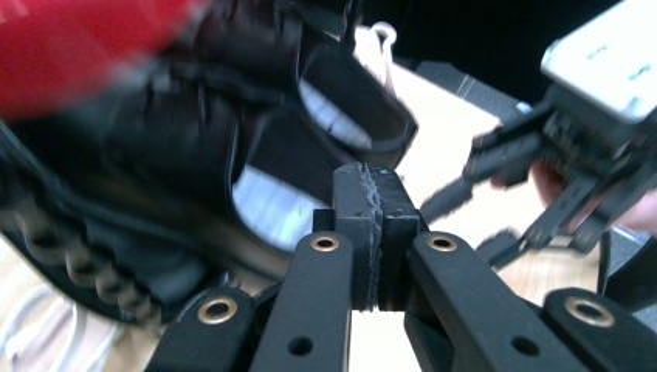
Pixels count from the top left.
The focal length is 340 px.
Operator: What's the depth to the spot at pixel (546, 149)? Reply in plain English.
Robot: The spot at pixel (546, 149) lies at roughly 20 centimeters from the camera.
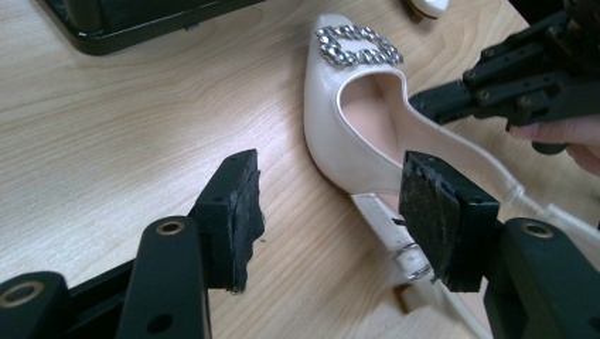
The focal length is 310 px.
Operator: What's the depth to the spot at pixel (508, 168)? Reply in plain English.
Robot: The spot at pixel (508, 168) lies at roughly 29 centimeters from the camera.
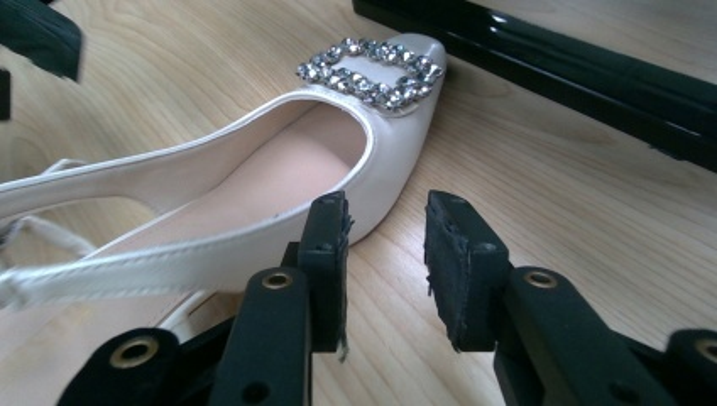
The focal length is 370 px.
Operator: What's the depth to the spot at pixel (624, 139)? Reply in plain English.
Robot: The spot at pixel (624, 139) lies at roughly 16 centimeters from the camera.
